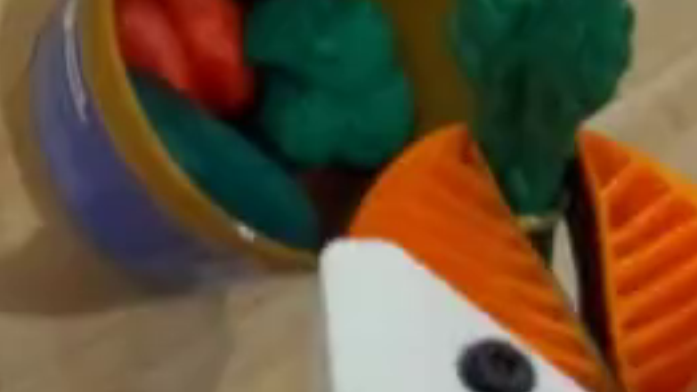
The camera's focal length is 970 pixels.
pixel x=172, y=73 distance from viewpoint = 28.2 cm.
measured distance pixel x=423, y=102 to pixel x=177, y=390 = 13.1 cm.
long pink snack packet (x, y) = Not in view.
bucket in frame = YES.
